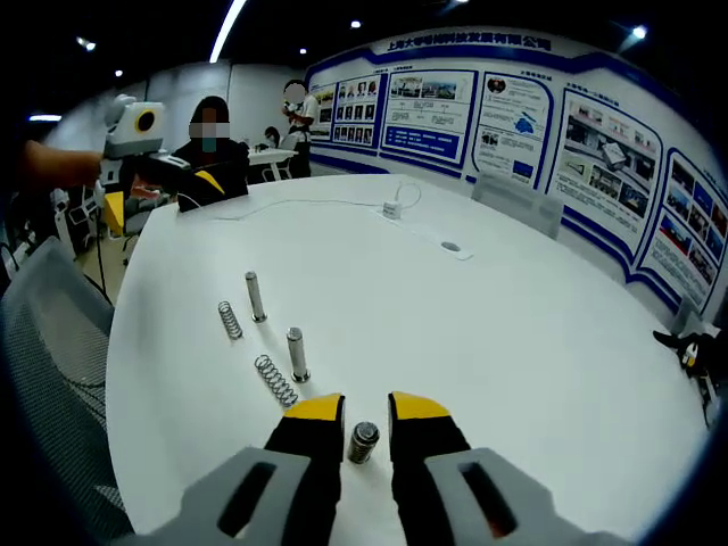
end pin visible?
Yes.

